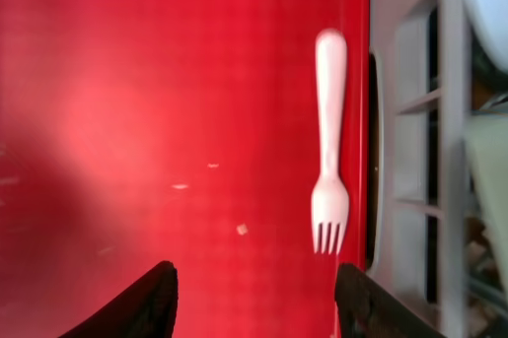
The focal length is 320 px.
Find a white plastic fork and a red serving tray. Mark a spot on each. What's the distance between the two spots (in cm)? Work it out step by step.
White plastic fork: pixel (330, 140), depth ≈ 22.9 cm
Red serving tray: pixel (140, 131), depth ≈ 24.2 cm
Gap in the image plane ≈ 14.1 cm
Depth gap = 24.2 - 22.9 = 1.3 cm
Total distance = sqrt(gap in the image plane^2 + depth gap^2) = sqrt(14.1^2 + 1.3^2) = 14.2 cm
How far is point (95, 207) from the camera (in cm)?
24.1
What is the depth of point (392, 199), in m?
0.188
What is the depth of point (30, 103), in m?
0.247
